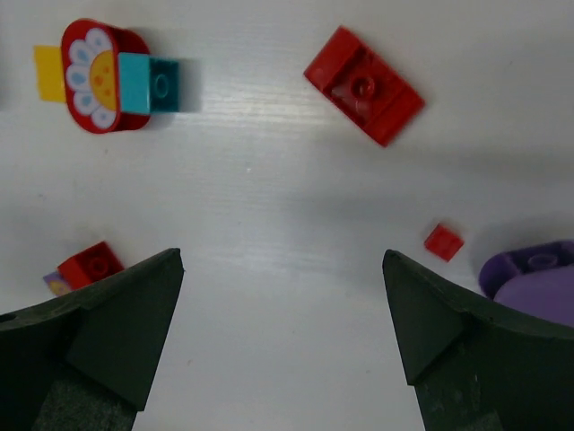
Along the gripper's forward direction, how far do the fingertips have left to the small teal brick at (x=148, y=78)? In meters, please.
0.100 m

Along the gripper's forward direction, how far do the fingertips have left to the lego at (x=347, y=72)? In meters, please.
0.091 m

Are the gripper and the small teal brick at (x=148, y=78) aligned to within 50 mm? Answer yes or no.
No

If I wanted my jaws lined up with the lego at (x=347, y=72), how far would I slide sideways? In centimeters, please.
Right: 3.2 cm

